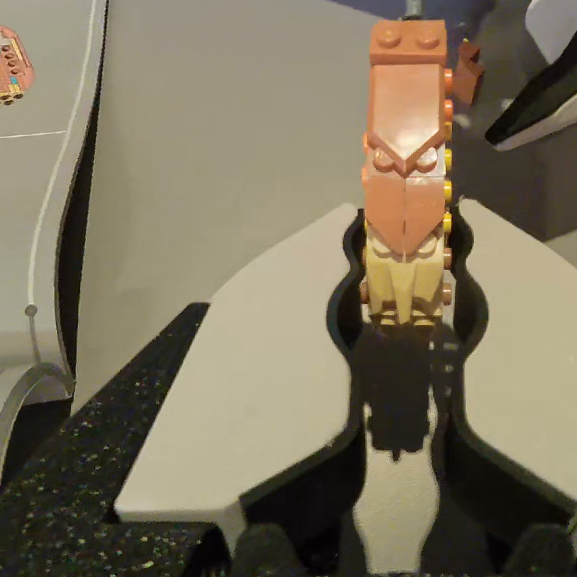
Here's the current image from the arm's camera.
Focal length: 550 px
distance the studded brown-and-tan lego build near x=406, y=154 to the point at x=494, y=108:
14 cm
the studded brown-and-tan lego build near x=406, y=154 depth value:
10 cm
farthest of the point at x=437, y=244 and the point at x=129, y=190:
the point at x=129, y=190
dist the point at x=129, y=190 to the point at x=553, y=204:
16 cm
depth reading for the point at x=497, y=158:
20 cm
